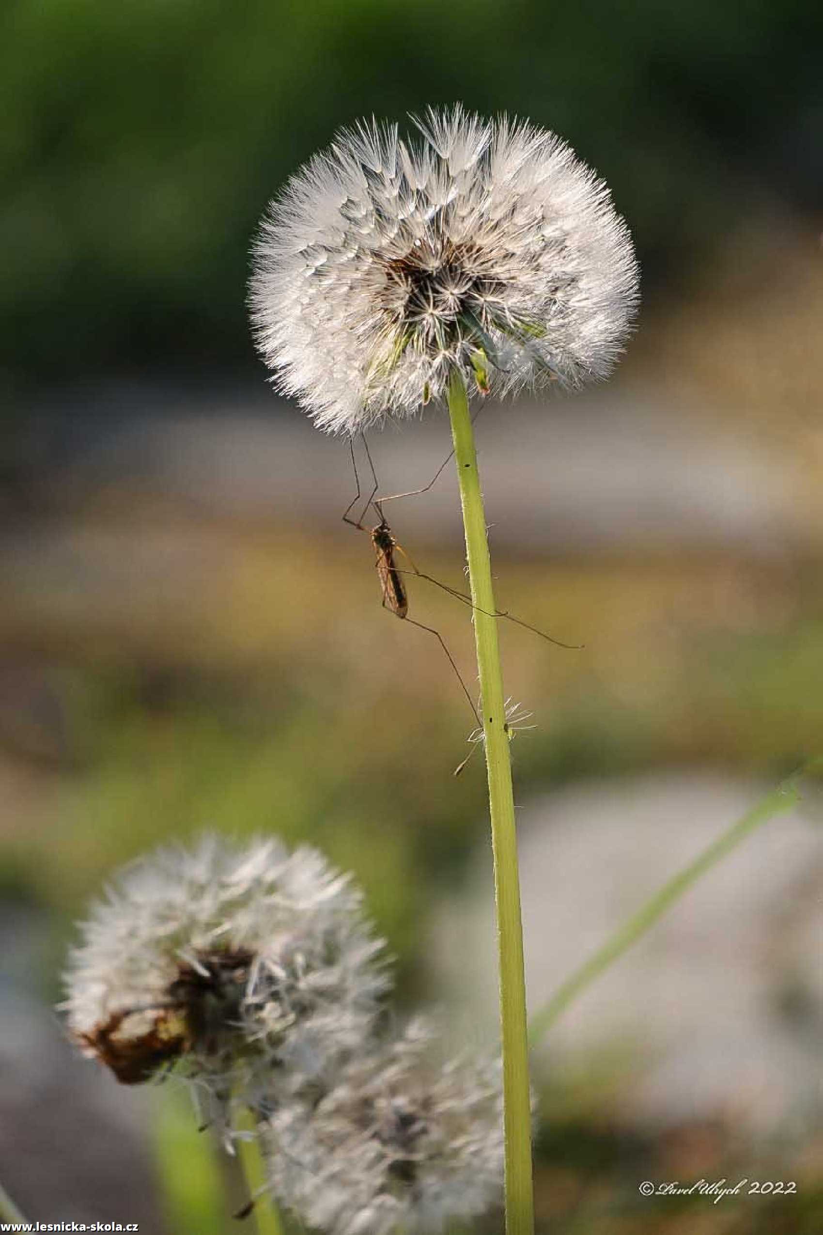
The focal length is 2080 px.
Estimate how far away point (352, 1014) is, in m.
0.266
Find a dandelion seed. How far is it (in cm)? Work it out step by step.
Position in the image: (440, 269)
Opposite edges: (251, 299), (628, 236)
Size in the image = √((628 - 251)² + (299 - 236)²) = 382 px
True size ≈ 4.6 cm
Depth = focal length · true size / size in the image = 2080 · 4.6 / 382 = 25.0 cm
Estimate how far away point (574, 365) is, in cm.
25.0
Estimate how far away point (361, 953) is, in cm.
26.9
